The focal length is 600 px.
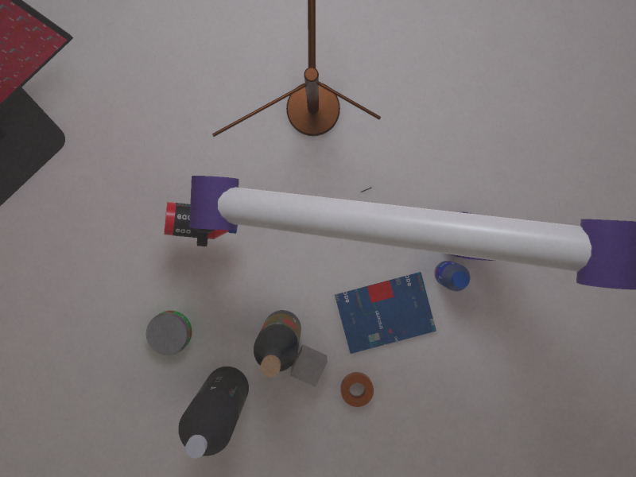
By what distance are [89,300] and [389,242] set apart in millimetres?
721

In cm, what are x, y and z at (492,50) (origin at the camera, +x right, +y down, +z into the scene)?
(34.4, -37.0, 117.7)

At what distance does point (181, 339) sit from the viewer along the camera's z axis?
1.167 m

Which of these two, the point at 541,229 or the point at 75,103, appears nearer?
the point at 541,229

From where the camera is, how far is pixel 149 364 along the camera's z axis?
120.5 cm

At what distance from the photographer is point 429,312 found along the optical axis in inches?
46.82

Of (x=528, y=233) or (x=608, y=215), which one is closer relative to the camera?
(x=528, y=233)

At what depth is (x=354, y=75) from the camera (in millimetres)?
1180

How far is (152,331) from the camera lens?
116.7 centimetres

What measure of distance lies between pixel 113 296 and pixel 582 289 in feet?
3.085

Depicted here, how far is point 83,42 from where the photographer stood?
1178mm

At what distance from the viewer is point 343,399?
1188 mm

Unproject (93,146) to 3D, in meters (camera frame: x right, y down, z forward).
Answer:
(-0.446, -0.182, 1.186)

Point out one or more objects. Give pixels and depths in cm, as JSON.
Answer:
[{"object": "can", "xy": [168, 332], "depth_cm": 116.7}, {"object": "bottle", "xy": [214, 413], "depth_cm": 95.9}, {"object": "book", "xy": [385, 312], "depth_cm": 118.9}]

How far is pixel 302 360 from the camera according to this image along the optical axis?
1149mm

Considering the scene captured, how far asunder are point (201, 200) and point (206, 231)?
6.26 inches

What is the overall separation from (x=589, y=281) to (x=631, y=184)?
64.4 centimetres
